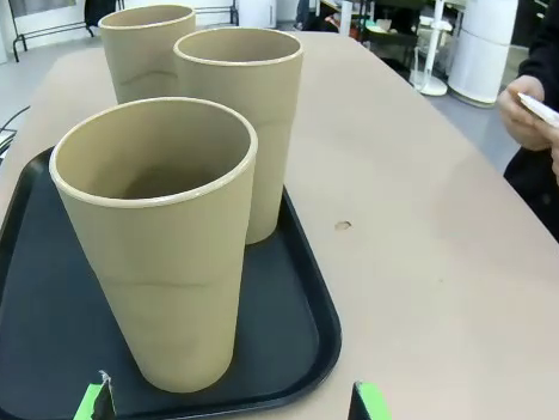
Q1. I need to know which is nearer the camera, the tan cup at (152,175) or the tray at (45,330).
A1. the tan cup

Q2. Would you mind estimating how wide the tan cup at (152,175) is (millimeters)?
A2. approx. 73 mm

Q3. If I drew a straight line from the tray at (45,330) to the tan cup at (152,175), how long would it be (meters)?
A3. approx. 0.151 m

